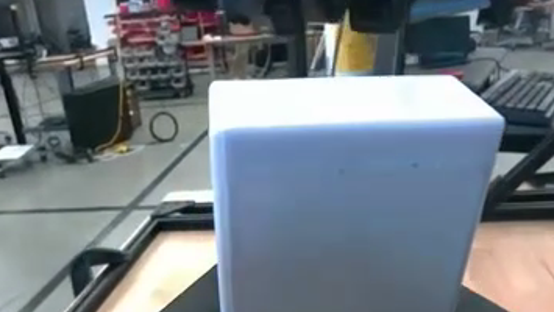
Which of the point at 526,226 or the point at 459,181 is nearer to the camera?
the point at 459,181

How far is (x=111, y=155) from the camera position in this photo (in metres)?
4.560

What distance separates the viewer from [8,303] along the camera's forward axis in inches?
90.65

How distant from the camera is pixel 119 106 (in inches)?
188.05

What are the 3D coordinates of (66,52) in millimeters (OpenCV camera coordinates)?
(-2115, -1036, 5127)

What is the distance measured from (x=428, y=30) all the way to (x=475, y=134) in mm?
1312

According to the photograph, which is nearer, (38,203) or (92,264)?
(92,264)

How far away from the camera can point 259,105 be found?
64 millimetres

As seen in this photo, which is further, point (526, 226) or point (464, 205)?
point (526, 226)

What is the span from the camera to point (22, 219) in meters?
3.267

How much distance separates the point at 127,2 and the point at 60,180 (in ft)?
6.996

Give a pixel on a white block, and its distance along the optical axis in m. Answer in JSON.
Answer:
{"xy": [340, 250], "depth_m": 0.067}

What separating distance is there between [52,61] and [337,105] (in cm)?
538.1

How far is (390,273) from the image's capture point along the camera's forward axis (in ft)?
0.227

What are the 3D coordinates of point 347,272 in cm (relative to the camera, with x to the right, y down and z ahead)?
(1.0, 1.6, 6.9)

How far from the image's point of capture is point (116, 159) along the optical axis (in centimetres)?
438.6

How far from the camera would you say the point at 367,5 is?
40.3cm

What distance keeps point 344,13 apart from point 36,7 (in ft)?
17.735
